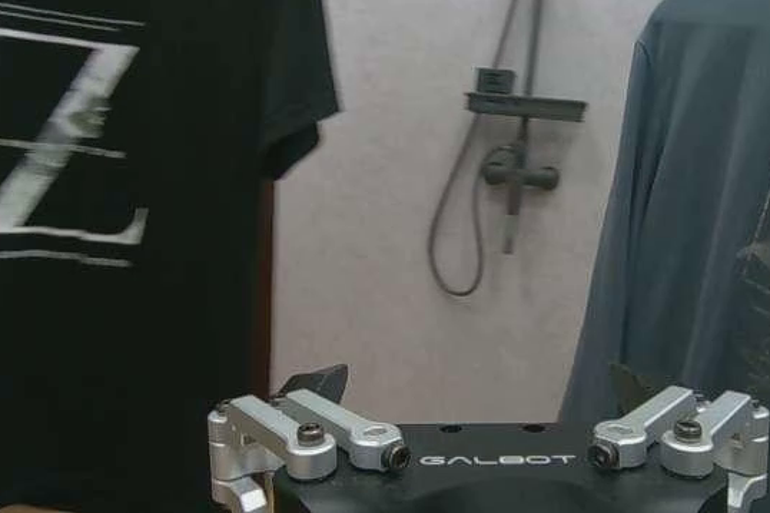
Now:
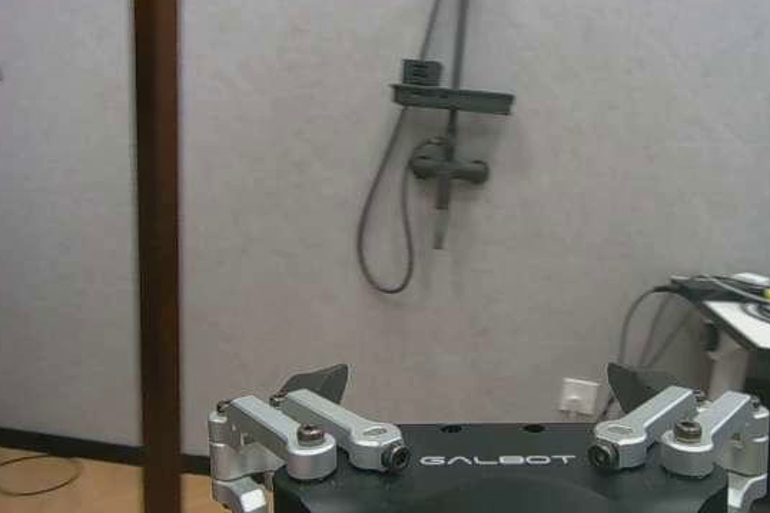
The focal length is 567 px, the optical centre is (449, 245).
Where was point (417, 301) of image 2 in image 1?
[485, 304]
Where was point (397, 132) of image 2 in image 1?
[469, 139]
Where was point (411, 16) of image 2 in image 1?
[485, 26]
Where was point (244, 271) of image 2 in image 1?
[321, 270]
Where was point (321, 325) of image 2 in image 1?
[392, 325]
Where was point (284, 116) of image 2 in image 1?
[362, 124]
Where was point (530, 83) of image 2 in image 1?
[602, 90]
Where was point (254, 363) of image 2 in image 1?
[328, 358]
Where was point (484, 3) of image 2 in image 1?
[557, 11]
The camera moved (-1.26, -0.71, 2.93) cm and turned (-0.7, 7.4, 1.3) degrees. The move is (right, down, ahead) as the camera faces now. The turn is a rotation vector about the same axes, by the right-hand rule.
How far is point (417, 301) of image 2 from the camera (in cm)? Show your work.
Same point in image 1: (485, 304)
Lens distortion: small
With the camera's turn undone = (485, 304) rotated by (0.7, -7.4, -1.3) degrees = (413, 297)
Shift in x = 413 - 417 = -4 px, too small to triangulate
Depth: about 147.0 cm
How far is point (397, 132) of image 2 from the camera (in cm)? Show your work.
Same point in image 1: (469, 139)
Lens distortion: small
With the camera's turn undone = (469, 139) rotated by (0.7, -7.4, -1.3) degrees = (393, 132)
Shift in x = 393 - 397 = -4 px, too small to triangulate
Depth: about 139.4 cm
